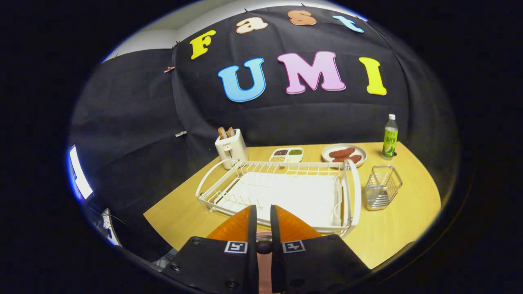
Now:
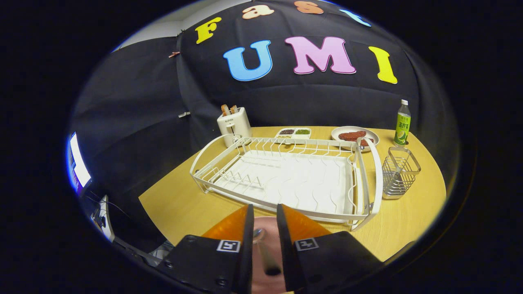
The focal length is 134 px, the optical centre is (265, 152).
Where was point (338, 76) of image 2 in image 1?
[328, 93]
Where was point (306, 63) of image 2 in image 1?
[297, 82]
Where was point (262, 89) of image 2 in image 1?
[256, 110]
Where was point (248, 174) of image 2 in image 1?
[248, 196]
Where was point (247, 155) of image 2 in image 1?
[245, 177]
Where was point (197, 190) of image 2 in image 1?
[201, 209]
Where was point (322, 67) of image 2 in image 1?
[313, 86]
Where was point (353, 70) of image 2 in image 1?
[342, 86]
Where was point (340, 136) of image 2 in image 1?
[330, 155]
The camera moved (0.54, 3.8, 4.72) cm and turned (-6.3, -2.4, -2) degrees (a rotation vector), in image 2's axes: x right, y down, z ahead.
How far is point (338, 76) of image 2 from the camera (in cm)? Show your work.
Match in image 1: (328, 93)
Lens distortion: too large to triangulate
Estimated depth ≈ 50.4 cm
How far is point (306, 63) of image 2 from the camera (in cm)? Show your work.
Match in image 1: (297, 82)
Lens distortion: too large to triangulate
Estimated depth ≈ 51.8 cm
